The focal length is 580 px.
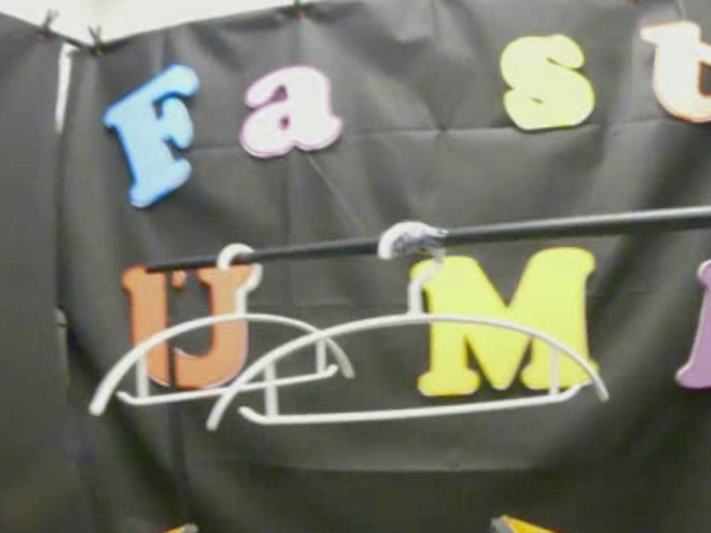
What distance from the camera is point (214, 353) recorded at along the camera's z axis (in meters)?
1.014

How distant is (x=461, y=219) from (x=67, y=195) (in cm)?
79.0

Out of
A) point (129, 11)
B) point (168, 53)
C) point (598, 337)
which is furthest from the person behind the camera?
point (129, 11)

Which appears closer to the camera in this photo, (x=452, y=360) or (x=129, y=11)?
(x=452, y=360)

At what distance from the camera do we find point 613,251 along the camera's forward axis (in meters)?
0.909

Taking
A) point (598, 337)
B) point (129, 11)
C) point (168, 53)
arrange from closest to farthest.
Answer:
point (598, 337) < point (168, 53) < point (129, 11)

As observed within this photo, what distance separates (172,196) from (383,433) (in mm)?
646

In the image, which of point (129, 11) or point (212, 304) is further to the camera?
point (129, 11)

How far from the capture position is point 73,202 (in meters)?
1.070

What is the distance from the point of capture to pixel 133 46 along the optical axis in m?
1.133

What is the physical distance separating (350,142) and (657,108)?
586 mm

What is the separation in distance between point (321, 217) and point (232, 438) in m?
0.487

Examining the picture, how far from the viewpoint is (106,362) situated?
3.456ft

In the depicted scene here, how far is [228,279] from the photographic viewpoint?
3.388 ft

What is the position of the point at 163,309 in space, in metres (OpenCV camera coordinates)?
(-0.369, 0.092, 1.048)

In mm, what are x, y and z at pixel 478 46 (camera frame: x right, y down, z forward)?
(238, -488, 1017)

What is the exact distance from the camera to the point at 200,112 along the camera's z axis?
3.533ft

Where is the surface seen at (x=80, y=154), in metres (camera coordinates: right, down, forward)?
(-0.581, -0.274, 1.087)

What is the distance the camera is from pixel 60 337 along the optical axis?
41.72 inches

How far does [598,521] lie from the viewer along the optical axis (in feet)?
2.847

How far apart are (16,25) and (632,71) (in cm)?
127.9

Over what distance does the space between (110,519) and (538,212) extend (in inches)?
42.93

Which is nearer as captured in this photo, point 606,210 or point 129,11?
point 606,210
